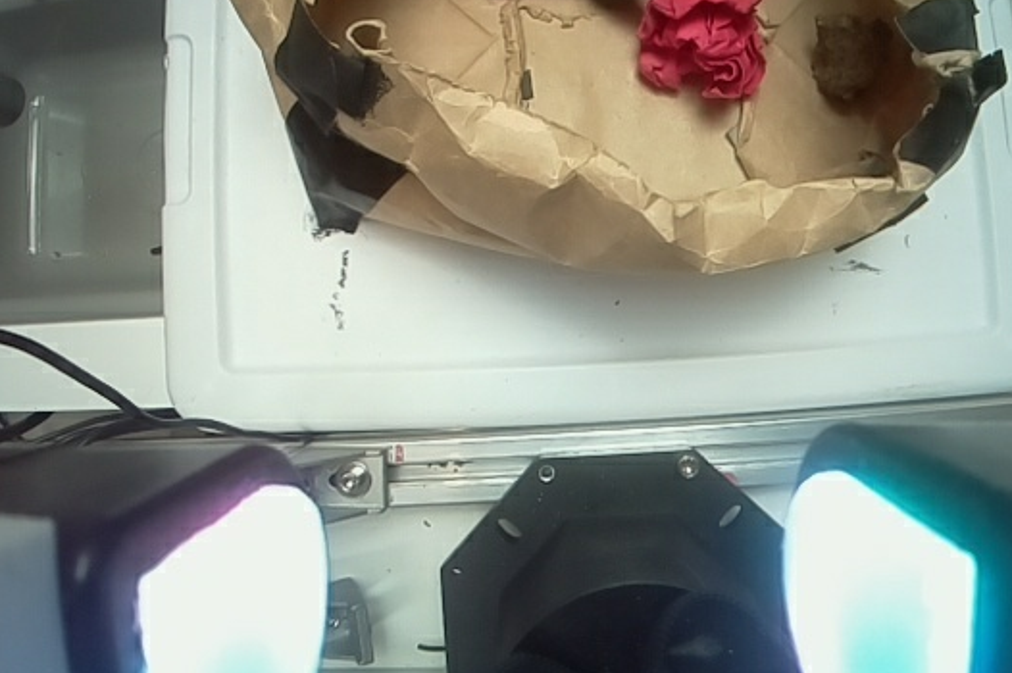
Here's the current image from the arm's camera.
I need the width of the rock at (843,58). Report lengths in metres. 0.028 metres wide.
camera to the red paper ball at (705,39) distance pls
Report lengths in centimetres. About 26.2 centimetres.
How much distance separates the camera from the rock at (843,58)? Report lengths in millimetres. Roughly 272 millimetres from the viewpoint.
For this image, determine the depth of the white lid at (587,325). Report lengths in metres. 0.292 metres or so.
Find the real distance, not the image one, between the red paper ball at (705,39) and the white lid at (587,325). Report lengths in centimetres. Approximately 13.4 centimetres.
